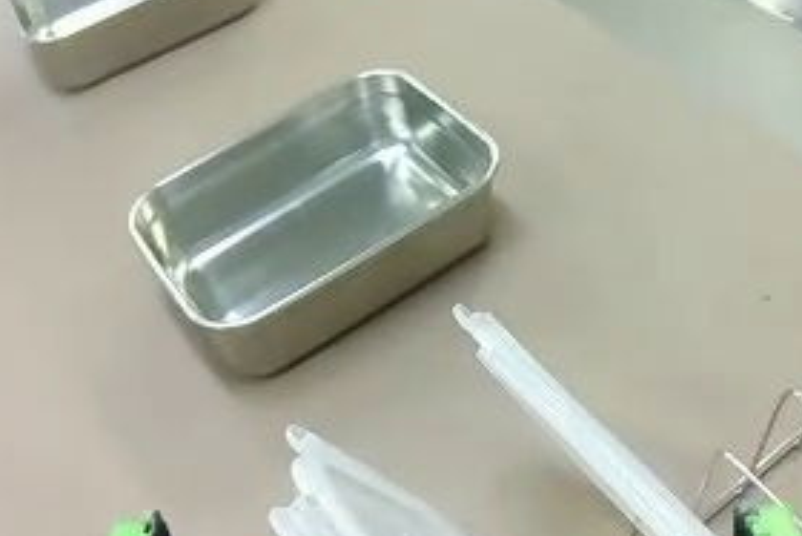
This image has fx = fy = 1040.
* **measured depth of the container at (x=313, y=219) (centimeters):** 61.0
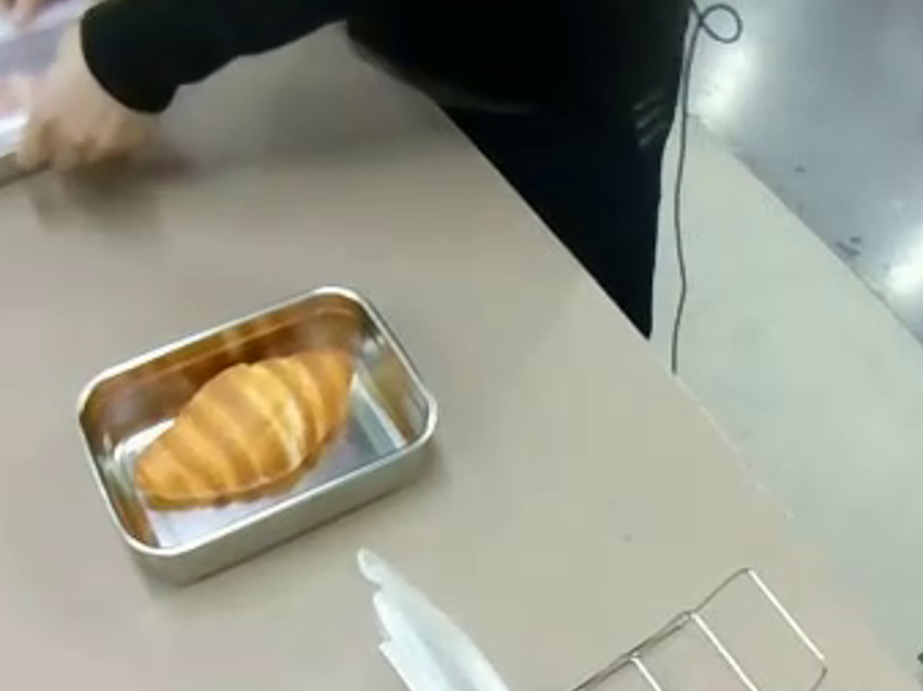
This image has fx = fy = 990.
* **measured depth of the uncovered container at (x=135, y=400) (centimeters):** 56.3
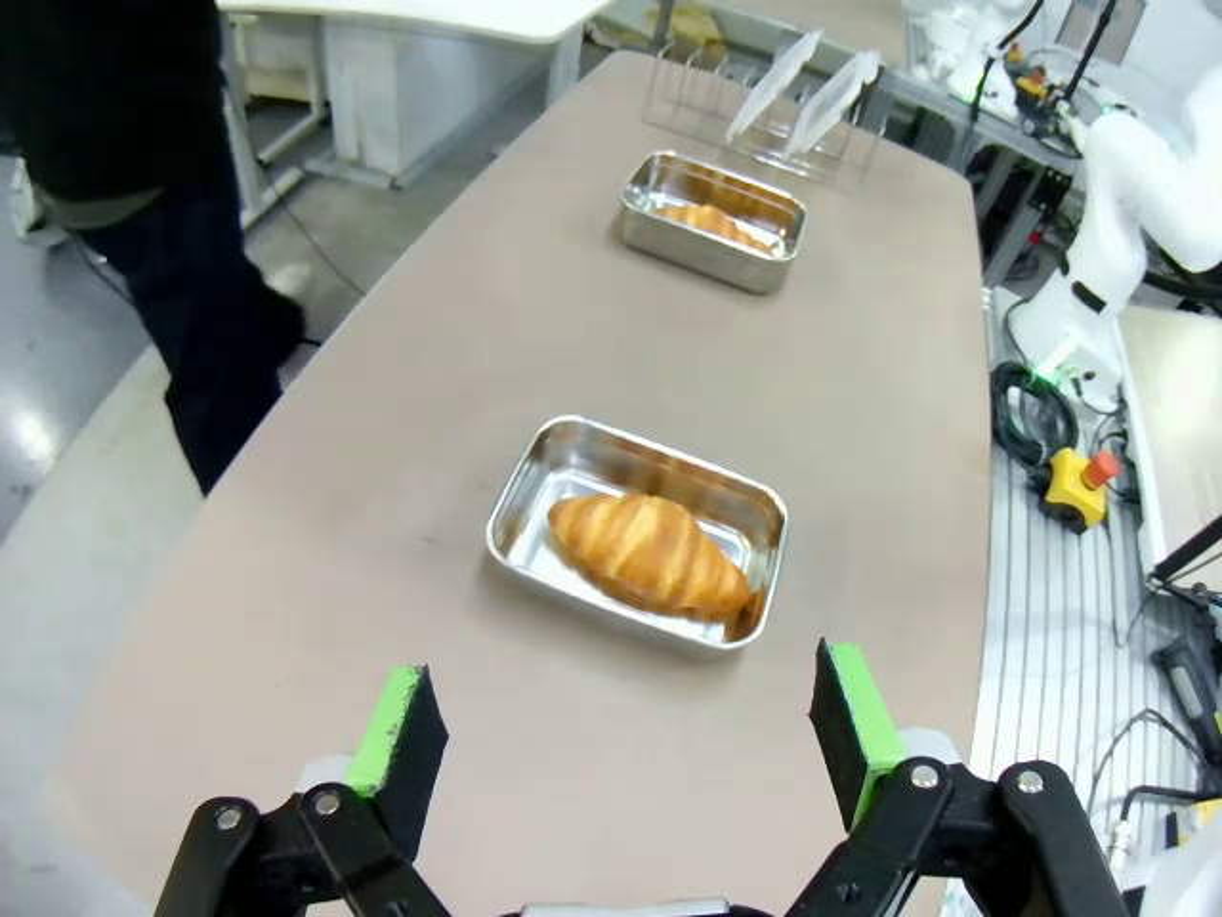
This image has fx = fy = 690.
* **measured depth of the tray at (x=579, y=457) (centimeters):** 50.4
